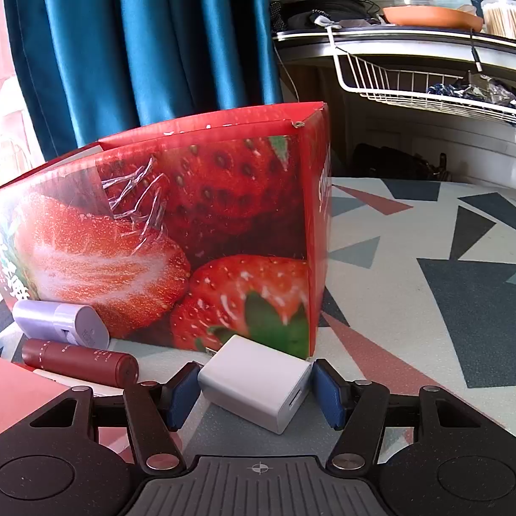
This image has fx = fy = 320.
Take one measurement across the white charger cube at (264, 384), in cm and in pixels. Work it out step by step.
Actual size ≈ 4.5 cm
Opposite edges: (210, 359), (301, 402)
Size in pixels = √((301 - 210)² + (402 - 359)²) = 101 px
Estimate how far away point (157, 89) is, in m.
0.419
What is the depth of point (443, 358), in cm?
16.2
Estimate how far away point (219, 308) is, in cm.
16.7
